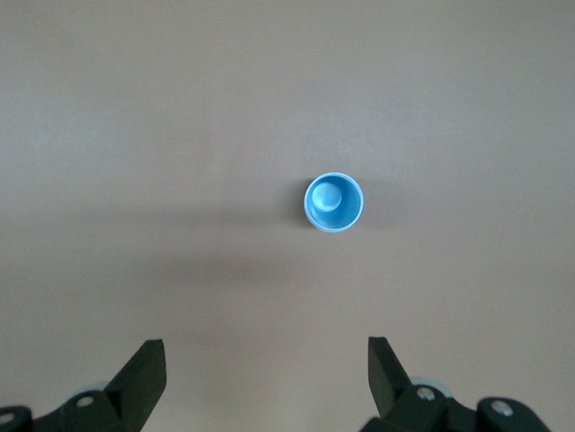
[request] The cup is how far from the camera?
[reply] roughly 0.56 m
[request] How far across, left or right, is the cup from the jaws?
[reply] right by 0.09 m
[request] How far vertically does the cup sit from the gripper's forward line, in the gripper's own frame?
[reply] up by 0.05 m
